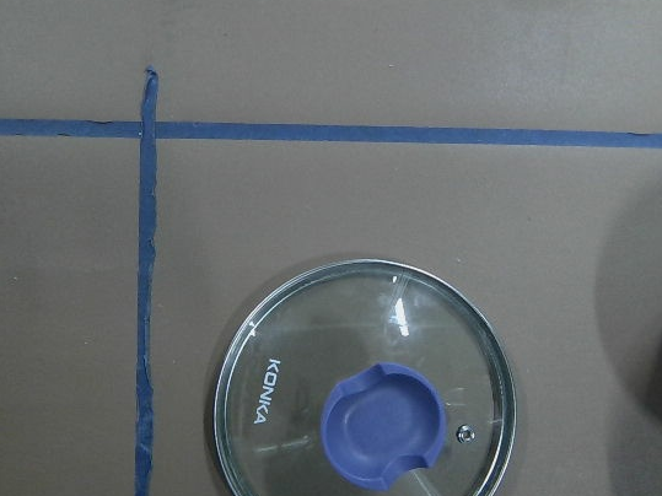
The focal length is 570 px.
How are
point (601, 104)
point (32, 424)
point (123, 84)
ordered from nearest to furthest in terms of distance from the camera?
point (32, 424) → point (123, 84) → point (601, 104)

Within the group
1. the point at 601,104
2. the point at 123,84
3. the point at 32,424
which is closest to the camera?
the point at 32,424

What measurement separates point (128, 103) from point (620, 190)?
0.303 metres

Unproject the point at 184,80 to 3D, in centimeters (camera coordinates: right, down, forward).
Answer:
(-8.5, -9.8, 34.0)

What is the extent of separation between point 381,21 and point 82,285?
0.770 ft

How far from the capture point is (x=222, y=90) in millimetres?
342

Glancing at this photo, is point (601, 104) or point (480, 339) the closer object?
point (480, 339)

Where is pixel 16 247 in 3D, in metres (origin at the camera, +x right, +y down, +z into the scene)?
(-0.174, 0.000, 0.322)

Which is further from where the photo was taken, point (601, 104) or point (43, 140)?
point (601, 104)

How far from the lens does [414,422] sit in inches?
10.95

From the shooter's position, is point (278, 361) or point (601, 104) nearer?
point (278, 361)

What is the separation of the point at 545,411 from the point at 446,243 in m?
0.117

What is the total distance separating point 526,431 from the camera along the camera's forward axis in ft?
1.090

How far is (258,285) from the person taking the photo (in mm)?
330

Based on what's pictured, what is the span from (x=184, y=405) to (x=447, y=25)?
27.7 cm

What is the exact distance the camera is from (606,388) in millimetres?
339

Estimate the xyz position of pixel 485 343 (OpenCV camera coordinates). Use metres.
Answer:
(0.091, 0.056, 0.332)

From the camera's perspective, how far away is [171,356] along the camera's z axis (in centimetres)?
32.2

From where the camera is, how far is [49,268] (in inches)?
12.70

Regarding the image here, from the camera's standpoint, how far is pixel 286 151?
0.341 metres

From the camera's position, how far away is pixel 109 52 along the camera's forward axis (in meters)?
0.339

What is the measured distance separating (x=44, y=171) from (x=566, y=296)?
314 mm

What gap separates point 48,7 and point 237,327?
0.214m
